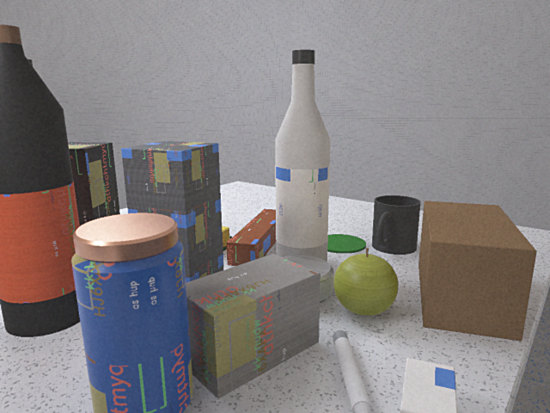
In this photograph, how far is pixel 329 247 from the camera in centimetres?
67.8

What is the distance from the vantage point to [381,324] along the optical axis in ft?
1.50

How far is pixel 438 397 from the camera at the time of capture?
29.4cm

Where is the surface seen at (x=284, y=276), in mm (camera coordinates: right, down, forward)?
(9, 67, 397)

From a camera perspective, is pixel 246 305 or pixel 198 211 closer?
pixel 246 305

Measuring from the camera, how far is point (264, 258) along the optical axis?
44.1 centimetres

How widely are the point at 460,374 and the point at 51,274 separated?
413 millimetres

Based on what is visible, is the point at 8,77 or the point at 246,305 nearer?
the point at 246,305

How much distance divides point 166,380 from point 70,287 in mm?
208

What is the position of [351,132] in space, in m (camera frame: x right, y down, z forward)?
(0.525, -0.513, 2.861)

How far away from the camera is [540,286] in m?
0.55

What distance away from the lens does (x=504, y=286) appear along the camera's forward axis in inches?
16.32

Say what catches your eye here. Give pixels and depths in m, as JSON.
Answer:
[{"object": "coaster", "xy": [345, 243], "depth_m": 0.693}, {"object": "bottle", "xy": [302, 169], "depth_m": 0.546}, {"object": "box", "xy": [250, 320], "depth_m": 0.353}]

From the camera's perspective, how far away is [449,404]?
288mm

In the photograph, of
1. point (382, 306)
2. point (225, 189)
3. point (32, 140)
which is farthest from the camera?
point (225, 189)

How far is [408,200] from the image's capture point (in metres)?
0.69

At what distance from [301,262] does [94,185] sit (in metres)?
0.28

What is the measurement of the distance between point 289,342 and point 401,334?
5.08 inches
